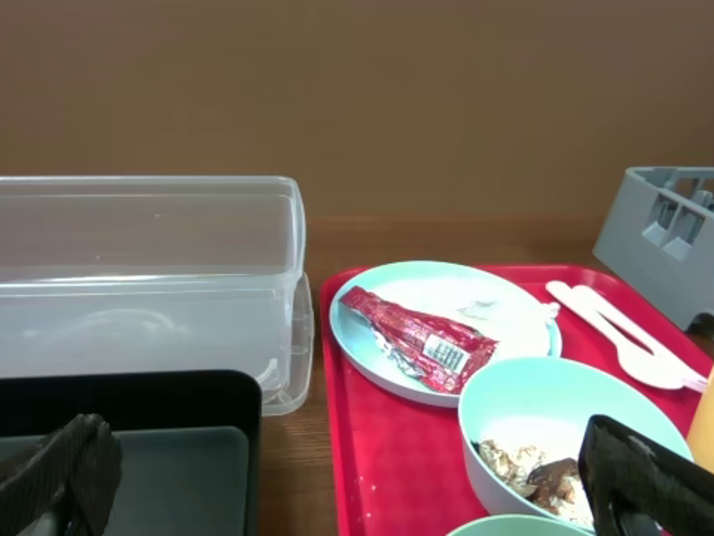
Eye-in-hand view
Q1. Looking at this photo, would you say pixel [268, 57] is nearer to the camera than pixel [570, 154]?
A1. yes

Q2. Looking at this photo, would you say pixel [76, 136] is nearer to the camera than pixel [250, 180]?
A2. no

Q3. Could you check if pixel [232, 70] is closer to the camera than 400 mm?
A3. no

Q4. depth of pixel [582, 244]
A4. Depth: 583 mm.

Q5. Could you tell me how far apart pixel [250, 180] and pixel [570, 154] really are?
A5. Just about 440 mm.

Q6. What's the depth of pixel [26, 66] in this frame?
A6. The depth is 507 mm.

